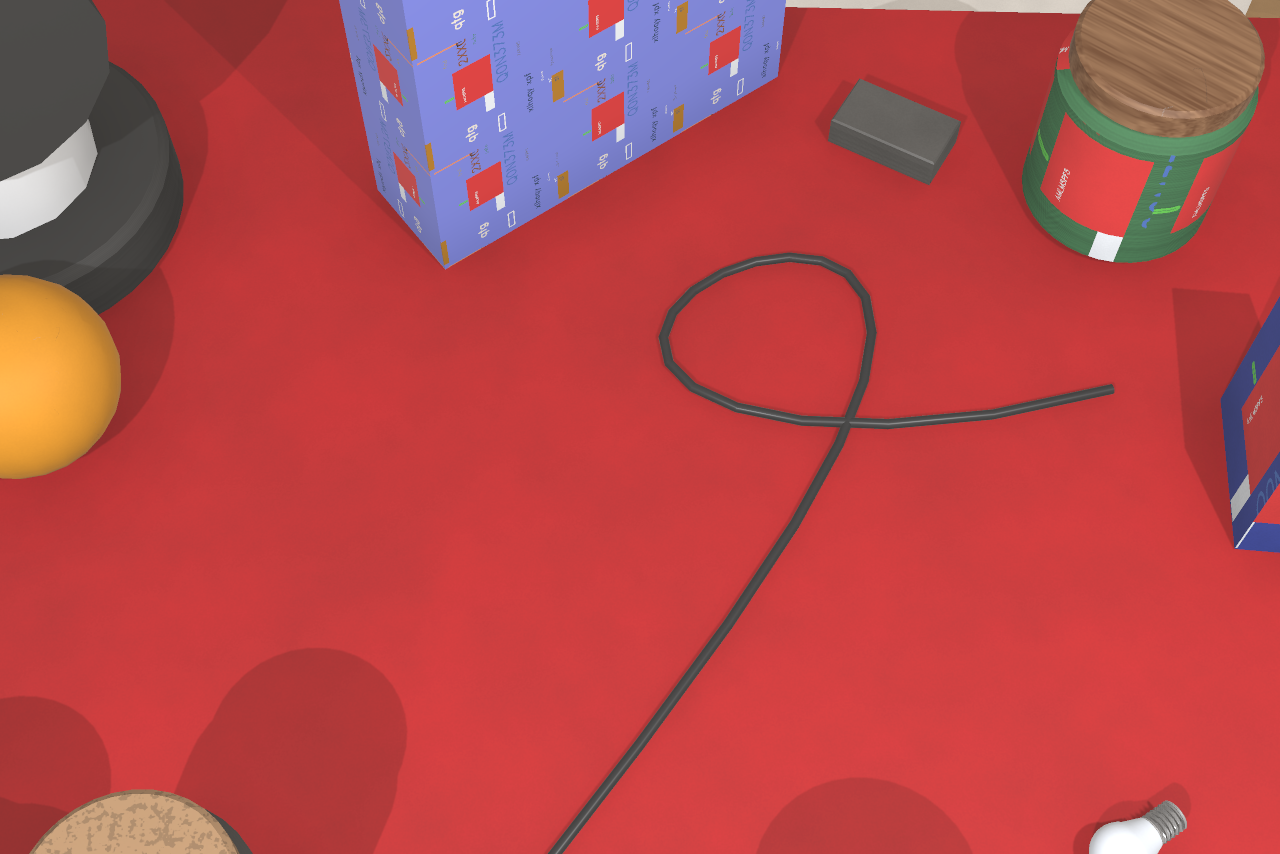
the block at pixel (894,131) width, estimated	0.032 meters
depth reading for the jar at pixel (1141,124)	0.655 meters
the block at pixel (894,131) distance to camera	0.746 meters
